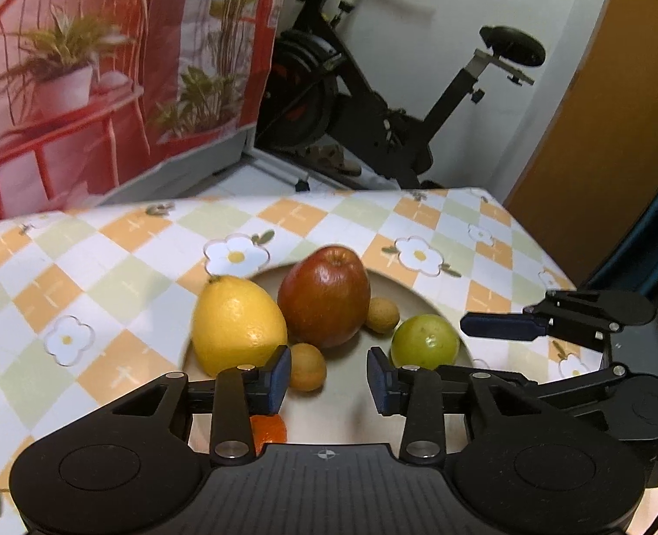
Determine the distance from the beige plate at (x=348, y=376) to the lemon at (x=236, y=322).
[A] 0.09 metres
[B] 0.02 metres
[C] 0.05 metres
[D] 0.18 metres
[A]
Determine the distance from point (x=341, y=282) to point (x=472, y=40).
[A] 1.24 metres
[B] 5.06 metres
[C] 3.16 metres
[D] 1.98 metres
[A]
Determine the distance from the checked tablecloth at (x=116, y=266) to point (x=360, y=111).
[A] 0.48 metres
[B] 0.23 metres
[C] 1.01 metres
[C]
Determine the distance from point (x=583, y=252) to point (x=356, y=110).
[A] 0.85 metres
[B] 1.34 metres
[A]
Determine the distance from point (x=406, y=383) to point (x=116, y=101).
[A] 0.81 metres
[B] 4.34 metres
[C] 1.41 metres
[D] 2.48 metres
[A]
